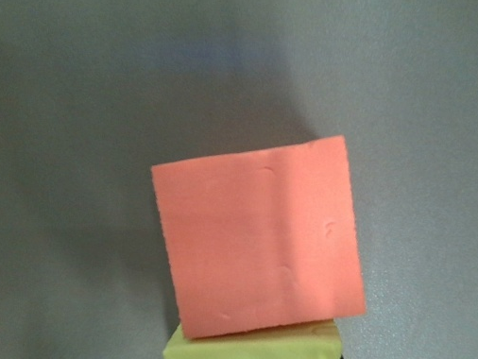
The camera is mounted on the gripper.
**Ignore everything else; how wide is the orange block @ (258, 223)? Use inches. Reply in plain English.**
To fit around the orange block @ (258, 223), the fingers should spread 2.4 inches.

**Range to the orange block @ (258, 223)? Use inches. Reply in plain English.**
The camera's distance to the orange block @ (258, 223) comes out to 4.6 inches.

